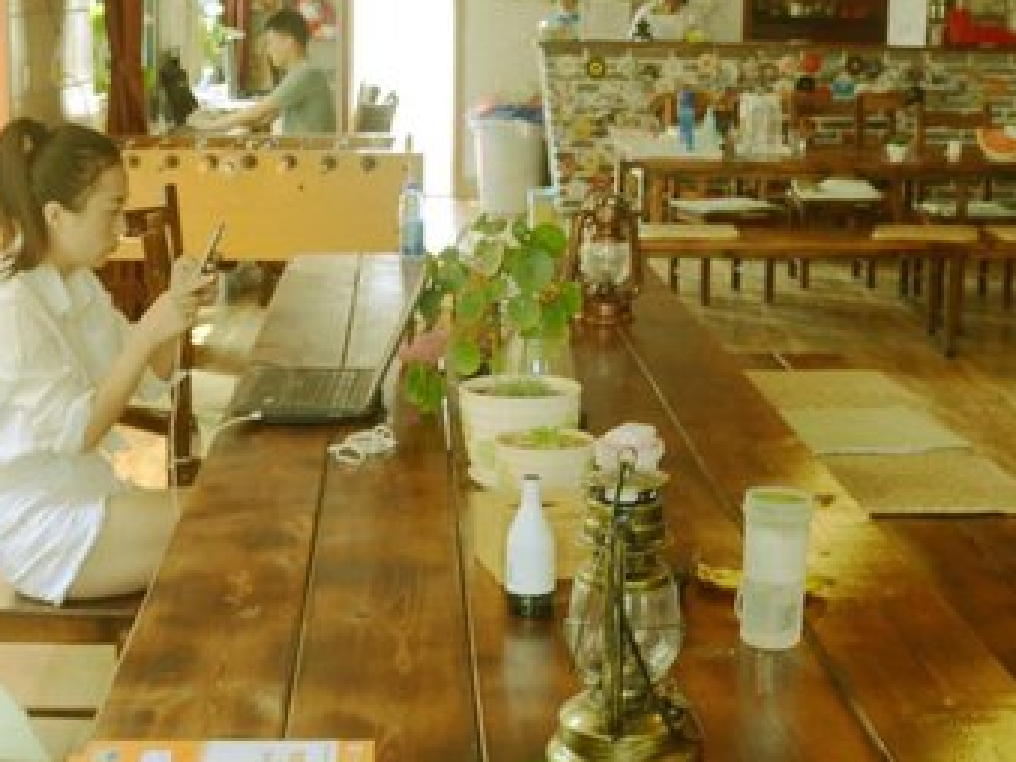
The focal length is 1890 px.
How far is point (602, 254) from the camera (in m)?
4.469
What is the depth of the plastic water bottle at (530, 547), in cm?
229.1
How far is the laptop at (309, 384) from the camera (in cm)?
347.1
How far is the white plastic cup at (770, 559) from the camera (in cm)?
219.9
